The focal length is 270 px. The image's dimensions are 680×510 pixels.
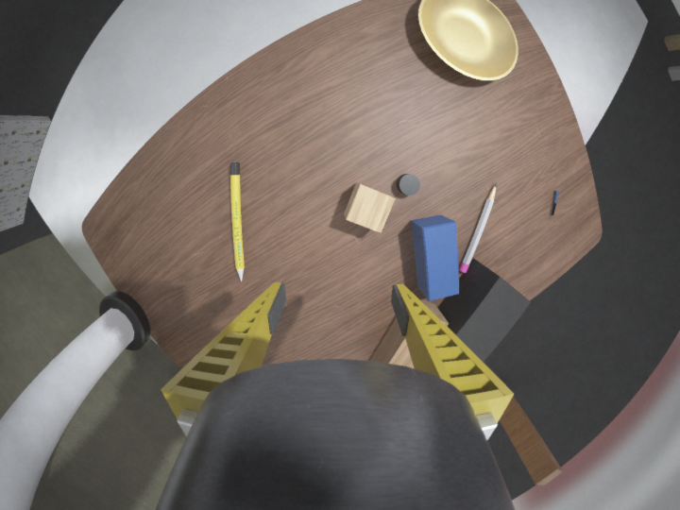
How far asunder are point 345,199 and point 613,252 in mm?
1766

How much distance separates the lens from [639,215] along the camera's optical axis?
37.85 inches

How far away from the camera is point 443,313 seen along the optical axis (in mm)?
297

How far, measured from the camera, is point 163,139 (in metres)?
0.240

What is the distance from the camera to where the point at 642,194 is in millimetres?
918

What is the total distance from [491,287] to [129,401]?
21.38 inches

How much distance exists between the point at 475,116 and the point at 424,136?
68 mm

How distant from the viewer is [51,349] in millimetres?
239

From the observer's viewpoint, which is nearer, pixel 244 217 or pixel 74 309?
pixel 244 217

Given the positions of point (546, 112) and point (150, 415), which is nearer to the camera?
point (546, 112)

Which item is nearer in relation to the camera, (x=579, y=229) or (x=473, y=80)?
(x=473, y=80)

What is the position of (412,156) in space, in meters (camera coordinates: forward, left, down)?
(0.259, -0.074, -0.101)

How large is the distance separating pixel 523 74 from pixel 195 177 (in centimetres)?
40.2

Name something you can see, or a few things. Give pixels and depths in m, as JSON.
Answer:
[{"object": "pencil", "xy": [478, 231], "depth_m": 0.278}, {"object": "bolt", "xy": [554, 201], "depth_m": 0.272}, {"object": "bowl", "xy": [470, 37], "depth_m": 0.212}, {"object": "pen", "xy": [236, 217], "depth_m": 0.262}, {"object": "block", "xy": [368, 208], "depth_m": 0.240}, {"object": "box", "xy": [483, 309], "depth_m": 0.249}]

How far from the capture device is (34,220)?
2.730 feet

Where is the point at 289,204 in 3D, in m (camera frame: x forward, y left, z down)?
(0.270, 0.051, -0.051)

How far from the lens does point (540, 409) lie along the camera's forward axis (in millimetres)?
1388

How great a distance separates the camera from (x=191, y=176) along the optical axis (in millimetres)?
255
